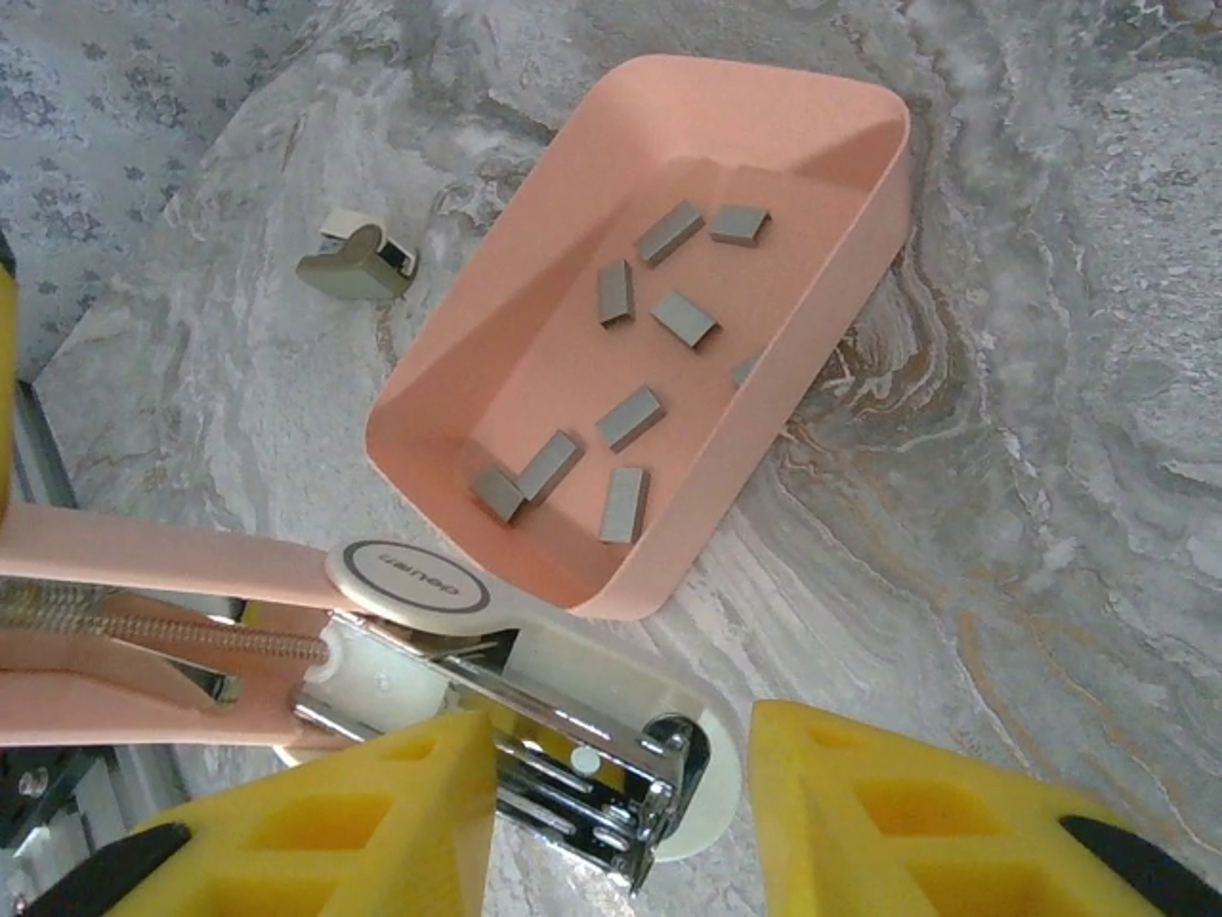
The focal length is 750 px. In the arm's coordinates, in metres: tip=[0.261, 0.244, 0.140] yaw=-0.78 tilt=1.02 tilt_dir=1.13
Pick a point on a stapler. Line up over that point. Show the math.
Stapler: pixel (564, 755)
Where the gripper would land: (622, 741)
Gap right in the picture ≈ -0.006 m
Gap up in the picture ≈ -0.002 m
Picture right, in the arm's axes = (cos(yaw), sin(yaw)) = (cos(-0.78), sin(-0.78)) = (0.711, -0.703)
Picture up, in the arm's axes = (-sin(yaw), cos(yaw)) = (0.703, 0.711)
Move = gap right × picture right + gap up × picture up = -0.006 × (0.711, -0.703) + (-0.002) × (0.703, 0.711) = (-0.006, 0.003) m
Target = tip + move = (0.261, 0.244) + (-0.006, 0.003) = (0.255, 0.247) m
Distance to move = √((-0.006)² + 0.003²) = 0.007 m
Lined up before moving (within 0.02 m)? 0.007 < 0.02, so yes
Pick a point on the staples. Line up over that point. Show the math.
Staples: pixel (631, 415)
Where the gripper would land: (622, 741)
Gap right in the picture ≈ -0.054 m
Gap up in the picture ≈ 0.123 m
Picture right, in the arm's axes = (cos(yaw), sin(yaw)) = (cos(-0.78), sin(-0.78)) = (0.711, -0.703)
Picture up, in the arm's axes = (-sin(yaw), cos(yaw)) = (0.703, 0.711)
Move = gap right × picture right + gap up × picture up = -0.054 × (0.711, -0.703) + 0.123 × (0.703, 0.711) = (0.048, 0.125) m
Target = tip + move = (0.261, 0.244) + (0.048, 0.125) = (0.309, 0.369) m
Distance to move = √(0.048² + 0.125²) = 0.134 m
Lined up before moving (within 0.02 m)? 0.134 ≥ 0.02, so no
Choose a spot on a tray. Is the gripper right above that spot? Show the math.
Tray: pixel (841, 249)
Where the gripper would land: (622, 741)
Gap right in the picture ≈ 0.029 m
Gap up in the picture ≈ 0.131 m
Picture right, in the arm's axes = (cos(yaw), sin(yaw)) = (cos(-0.78), sin(-0.78)) = (0.711, -0.703)
Picture up, in the arm's axes = (-sin(yaw), cos(yaw)) = (0.703, 0.711)
Move = gap right × picture right + gap up × picture up = 0.029 × (0.711, -0.703) + 0.131 × (0.703, 0.711) = (0.113, 0.073) m
Target = tip + move = (0.261, 0.244) + (0.113, 0.073) = (0.374, 0.317) m
Distance to move = √(0.113² + 0.073²) = 0.135 m
Lined up (within 0.02 m)? 0.135 ≥ 0.02, so no
